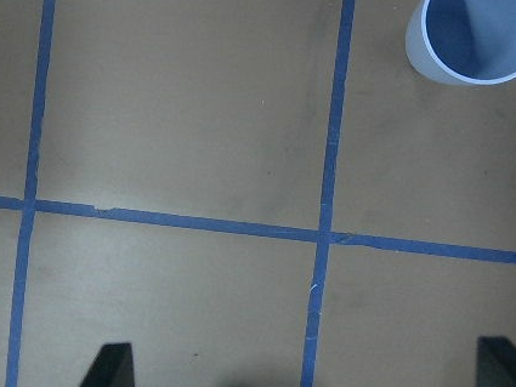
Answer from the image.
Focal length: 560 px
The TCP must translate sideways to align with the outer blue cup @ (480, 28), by 16 cm to the right.
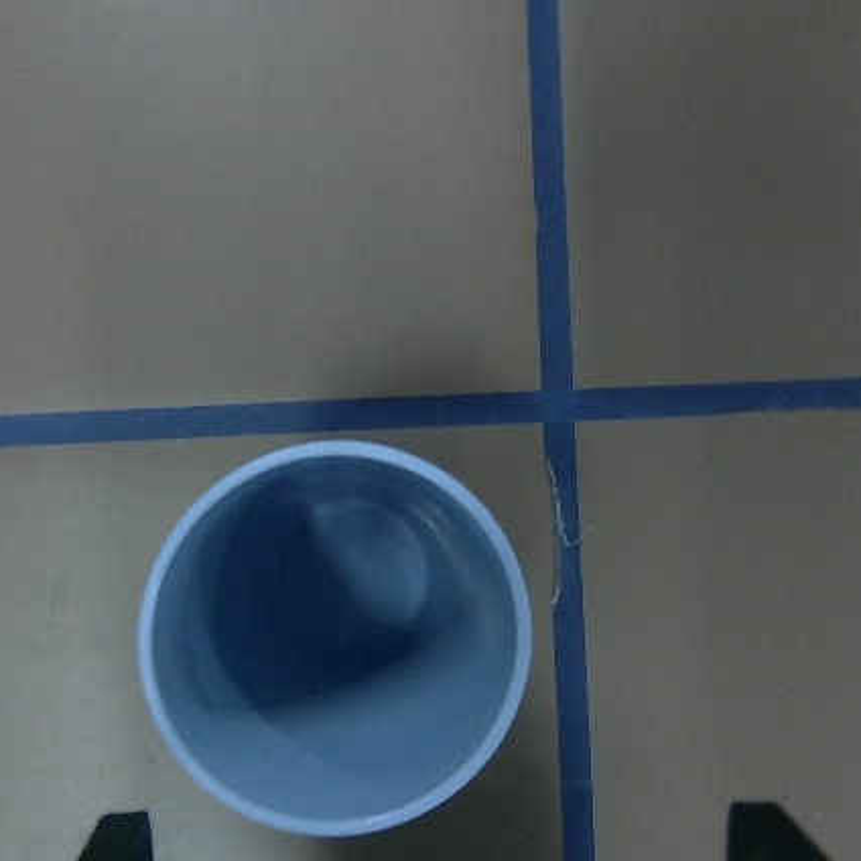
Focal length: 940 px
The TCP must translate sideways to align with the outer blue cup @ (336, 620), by 2 cm to the left.
